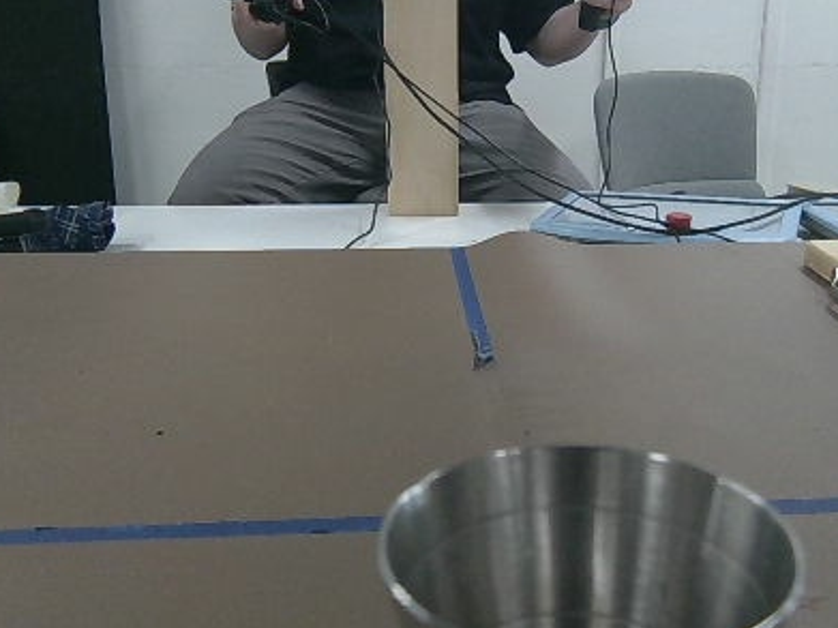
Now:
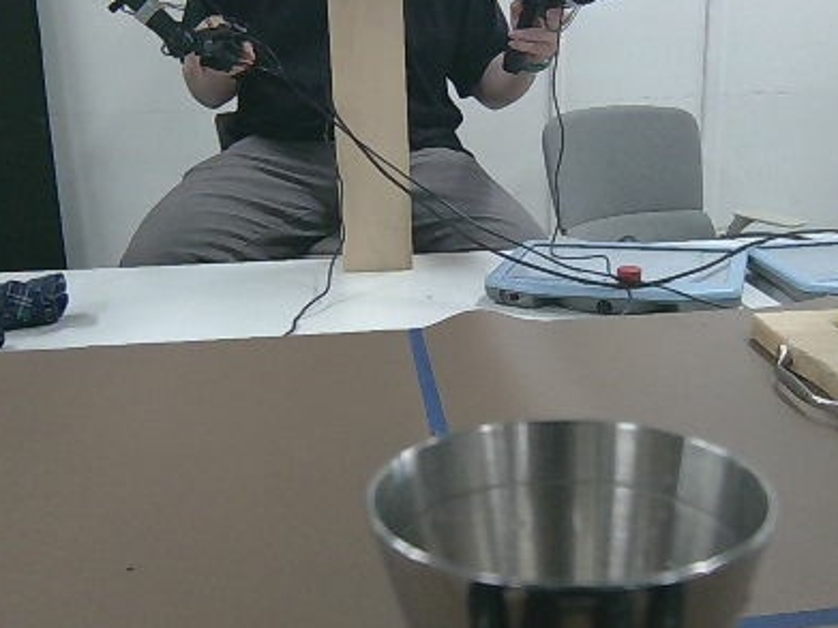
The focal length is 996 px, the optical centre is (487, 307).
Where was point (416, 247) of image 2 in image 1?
[463, 196]
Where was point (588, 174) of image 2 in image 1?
[639, 139]
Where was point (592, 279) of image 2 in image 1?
[640, 225]
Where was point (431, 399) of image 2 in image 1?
[472, 306]
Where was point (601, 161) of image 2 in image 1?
[652, 127]
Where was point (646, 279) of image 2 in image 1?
[696, 227]
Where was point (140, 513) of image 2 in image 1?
[173, 388]
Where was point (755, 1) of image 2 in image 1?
out of view
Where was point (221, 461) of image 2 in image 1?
[257, 349]
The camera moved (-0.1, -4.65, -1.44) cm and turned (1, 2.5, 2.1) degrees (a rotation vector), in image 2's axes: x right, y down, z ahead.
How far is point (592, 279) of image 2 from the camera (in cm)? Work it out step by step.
In image 1: (640, 225)
Lens distortion: small
Without the rotation = (640, 225) rotated by (-1, -2.5, -2.1) degrees = (593, 238)
Shift in y = 238 - 279 = -41 px
Pixels from centre = 238 - 307 = -69 px
Depth = (focal length × move down - pixels from centre × move ahead) / shift = (996 × (-4.65) - (-69) × (-1.44)) / (-41) = (-4631.4 - 99.36) / (-41) = -4730.76 / (-41) = 115.4 cm
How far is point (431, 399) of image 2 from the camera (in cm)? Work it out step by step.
In image 1: (472, 306)
Lens distortion: small
Without the rotation = (472, 306) rotated by (-1, -2.5, -2.1) degrees = (429, 325)
Shift in y = 325 - 399 = -74 px
Pixels from centre = 325 - 307 = 18 px
Depth = (focal length × move down - pixels from centre × move ahead) / shift = (996 × (-4.65) - 18 × (-1.44)) / (-74) = (-4631.4 - (-25.92)) / (-74) = -4605.48 / (-74) = 62.2 cm
